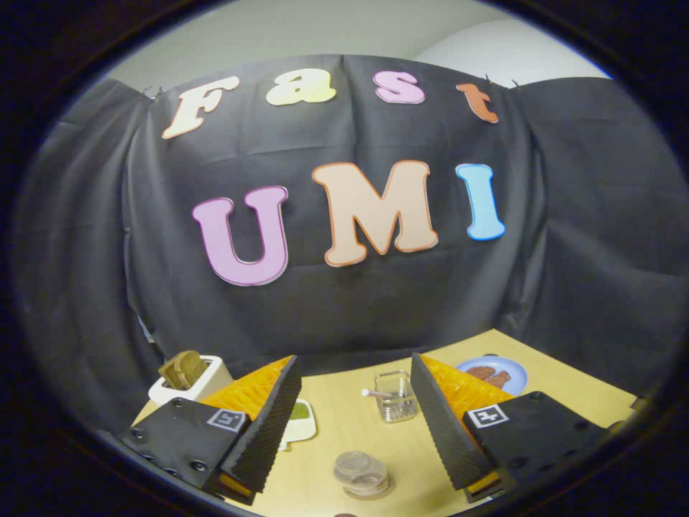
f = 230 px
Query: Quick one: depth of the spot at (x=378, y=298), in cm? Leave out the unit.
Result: 68.3
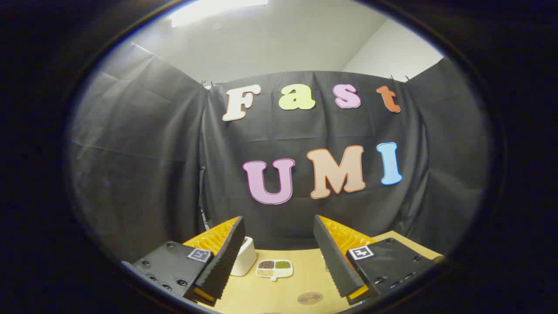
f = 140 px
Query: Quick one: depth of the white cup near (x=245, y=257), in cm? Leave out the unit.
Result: 42.4
